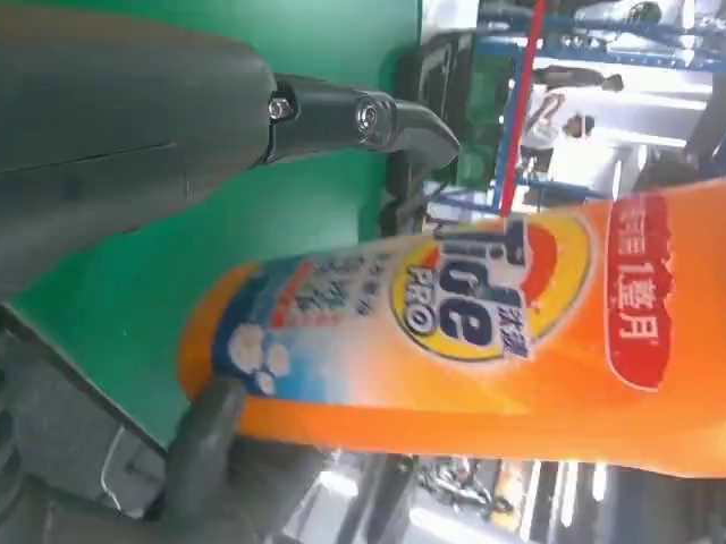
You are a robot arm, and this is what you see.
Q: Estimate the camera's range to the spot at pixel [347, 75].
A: 64.0 cm, roughly.
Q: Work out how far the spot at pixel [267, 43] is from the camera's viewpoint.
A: Roughly 44.4 cm from the viewpoint.
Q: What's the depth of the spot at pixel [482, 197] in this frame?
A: That's 293.4 cm.
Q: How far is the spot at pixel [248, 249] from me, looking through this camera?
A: About 50.9 cm from the camera.
